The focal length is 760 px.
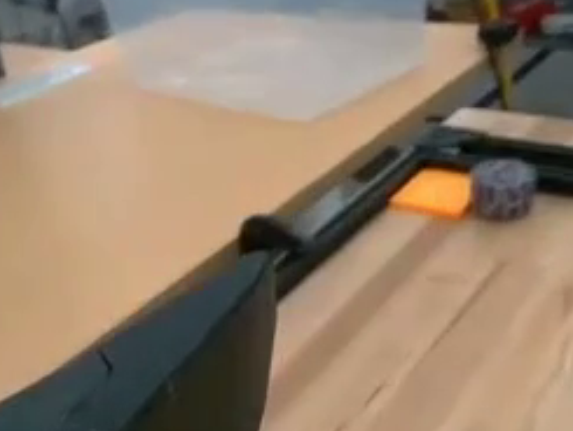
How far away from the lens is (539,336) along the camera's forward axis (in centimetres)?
55.4

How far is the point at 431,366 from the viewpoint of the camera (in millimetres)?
546

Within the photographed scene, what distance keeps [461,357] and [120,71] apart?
0.92m

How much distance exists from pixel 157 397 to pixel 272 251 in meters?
0.61

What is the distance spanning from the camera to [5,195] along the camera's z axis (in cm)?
89.7

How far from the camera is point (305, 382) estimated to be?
555mm

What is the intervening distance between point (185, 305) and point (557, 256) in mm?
606

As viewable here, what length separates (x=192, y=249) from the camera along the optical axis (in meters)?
0.72

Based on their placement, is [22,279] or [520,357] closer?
[520,357]

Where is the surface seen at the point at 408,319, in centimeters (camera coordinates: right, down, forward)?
(9.8, 8.2, 60.1)

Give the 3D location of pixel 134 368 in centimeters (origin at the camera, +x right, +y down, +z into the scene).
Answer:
(-1.4, 1.4, 7.4)

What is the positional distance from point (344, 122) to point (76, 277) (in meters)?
0.39

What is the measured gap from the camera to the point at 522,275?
627mm

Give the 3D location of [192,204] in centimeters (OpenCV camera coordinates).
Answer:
(-9.4, -1.2, 80.7)

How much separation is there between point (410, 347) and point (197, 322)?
502 millimetres

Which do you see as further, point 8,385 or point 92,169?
point 92,169

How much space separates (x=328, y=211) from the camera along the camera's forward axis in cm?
74.9

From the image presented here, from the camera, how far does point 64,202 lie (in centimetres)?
86.1

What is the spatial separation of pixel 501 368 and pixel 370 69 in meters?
0.59

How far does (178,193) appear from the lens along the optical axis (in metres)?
0.84
